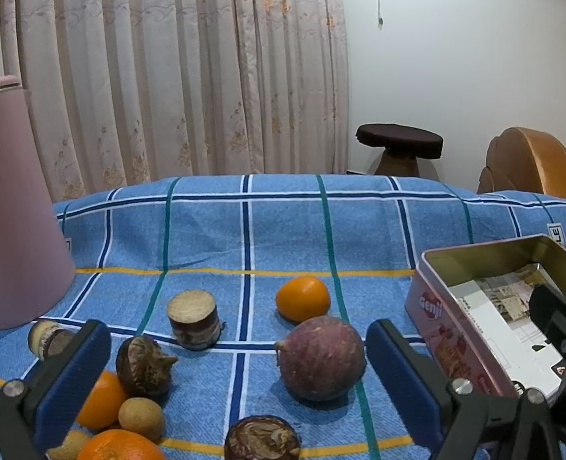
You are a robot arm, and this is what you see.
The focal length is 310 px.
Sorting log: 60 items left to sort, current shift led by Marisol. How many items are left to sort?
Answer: 60 items
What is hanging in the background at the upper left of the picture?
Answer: A pale patterned curtain
Compute the norm of the vector from the blue plaid cloth at <196, 238> to the larger stub at <194, 319>.
Answer: 4.4 inches
Which is further into the scene, the surface at <386, 349> or the small stub at <48, 338>?
Answer: the small stub at <48, 338>
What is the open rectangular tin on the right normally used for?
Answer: It is used for storing small items.
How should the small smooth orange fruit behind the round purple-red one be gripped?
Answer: Gently, so it doesn't get squashed.
What's the camera's distance to the surface at <226, 119>?
Answer: 48.0 inches
